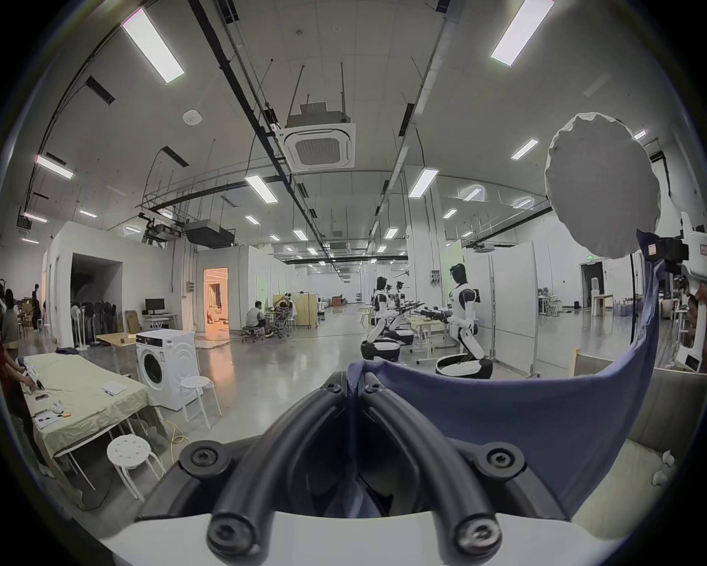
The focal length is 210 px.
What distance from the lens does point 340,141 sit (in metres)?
2.420

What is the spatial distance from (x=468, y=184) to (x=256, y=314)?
29.172 ft

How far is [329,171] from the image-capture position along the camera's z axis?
6.318m

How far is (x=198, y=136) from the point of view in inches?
136.66

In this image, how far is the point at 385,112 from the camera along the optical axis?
3792 millimetres

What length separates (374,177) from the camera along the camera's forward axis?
6.598 metres

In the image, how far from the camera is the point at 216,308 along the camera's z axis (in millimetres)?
6754

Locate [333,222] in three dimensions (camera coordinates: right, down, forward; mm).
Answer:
(-895, -2761, 9039)

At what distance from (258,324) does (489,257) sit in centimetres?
607.8

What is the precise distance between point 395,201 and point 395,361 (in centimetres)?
563.7

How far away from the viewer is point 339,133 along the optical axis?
2.267 meters

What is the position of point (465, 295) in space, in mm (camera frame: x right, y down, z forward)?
(1293, 132, 2190)

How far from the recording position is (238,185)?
150.80 inches

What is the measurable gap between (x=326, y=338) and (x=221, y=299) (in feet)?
13.969

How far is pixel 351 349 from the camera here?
4.904 metres

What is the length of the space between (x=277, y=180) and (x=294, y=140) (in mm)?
1705

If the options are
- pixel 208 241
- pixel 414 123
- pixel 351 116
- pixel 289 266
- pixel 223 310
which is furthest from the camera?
pixel 289 266

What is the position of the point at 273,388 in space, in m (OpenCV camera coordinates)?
(-1.177, 1.532, 2.671)

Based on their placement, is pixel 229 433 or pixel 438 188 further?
pixel 438 188

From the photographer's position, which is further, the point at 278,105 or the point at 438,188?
the point at 438,188

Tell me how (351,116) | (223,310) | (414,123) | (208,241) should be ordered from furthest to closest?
(223,310), (208,241), (351,116), (414,123)

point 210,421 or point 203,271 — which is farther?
point 203,271

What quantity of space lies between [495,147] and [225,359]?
9.132 meters
